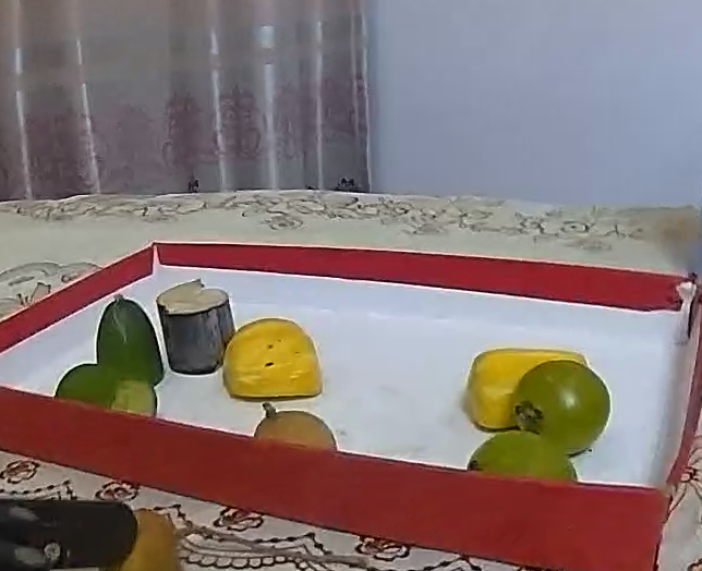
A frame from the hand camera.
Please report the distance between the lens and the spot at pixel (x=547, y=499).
214 mm

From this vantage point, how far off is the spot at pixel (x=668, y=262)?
518 mm

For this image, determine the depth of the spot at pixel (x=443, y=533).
234 mm

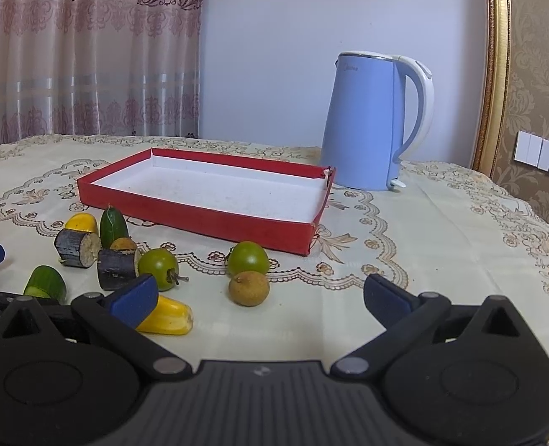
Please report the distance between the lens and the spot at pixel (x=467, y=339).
61 mm

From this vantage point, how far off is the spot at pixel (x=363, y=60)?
435 mm

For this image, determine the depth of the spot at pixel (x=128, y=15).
937 mm

